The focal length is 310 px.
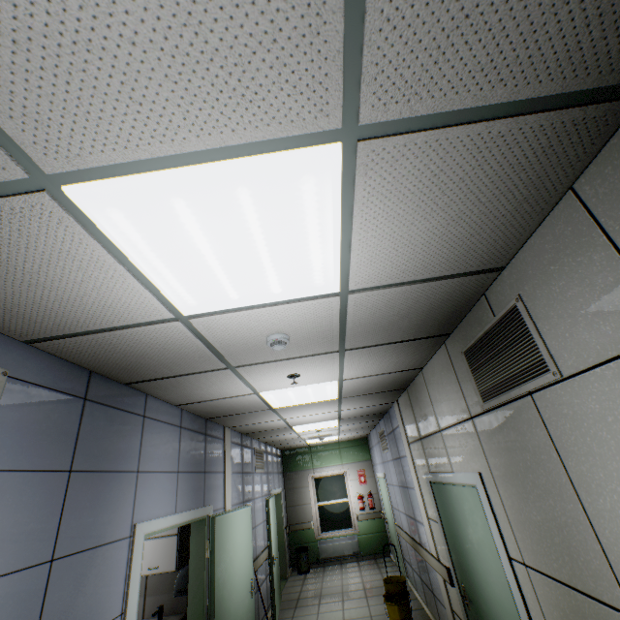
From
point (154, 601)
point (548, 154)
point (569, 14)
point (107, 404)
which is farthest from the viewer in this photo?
point (154, 601)

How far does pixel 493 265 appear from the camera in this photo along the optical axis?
1.84 m

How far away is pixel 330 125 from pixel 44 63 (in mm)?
737

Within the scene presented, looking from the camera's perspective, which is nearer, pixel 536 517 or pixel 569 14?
pixel 569 14

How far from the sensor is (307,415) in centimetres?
538

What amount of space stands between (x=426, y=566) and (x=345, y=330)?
505 centimetres

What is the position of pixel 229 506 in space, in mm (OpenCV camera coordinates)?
(-1276, 3095, 4891)

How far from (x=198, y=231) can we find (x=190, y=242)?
83 mm

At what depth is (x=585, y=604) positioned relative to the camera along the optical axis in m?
1.66

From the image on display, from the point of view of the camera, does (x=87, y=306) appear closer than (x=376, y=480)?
Yes

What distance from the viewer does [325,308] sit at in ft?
6.64

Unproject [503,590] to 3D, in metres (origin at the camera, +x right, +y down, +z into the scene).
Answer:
(1.58, 2.30, 2.54)

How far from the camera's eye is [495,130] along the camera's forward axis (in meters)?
1.06

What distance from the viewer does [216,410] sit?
13.6 feet

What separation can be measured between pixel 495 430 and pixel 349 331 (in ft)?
4.26

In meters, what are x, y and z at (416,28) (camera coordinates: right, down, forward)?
(0.27, -0.71, 0.78)

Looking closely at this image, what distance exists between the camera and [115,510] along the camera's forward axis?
2.48m

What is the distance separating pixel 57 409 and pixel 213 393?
1.51m

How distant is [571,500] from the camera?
1.65 metres

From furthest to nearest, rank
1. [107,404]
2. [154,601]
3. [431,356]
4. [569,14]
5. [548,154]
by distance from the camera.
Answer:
[154,601], [431,356], [107,404], [548,154], [569,14]

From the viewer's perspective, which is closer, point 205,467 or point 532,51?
point 532,51

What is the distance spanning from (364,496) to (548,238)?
10.5m

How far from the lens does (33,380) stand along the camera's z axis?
1.95m
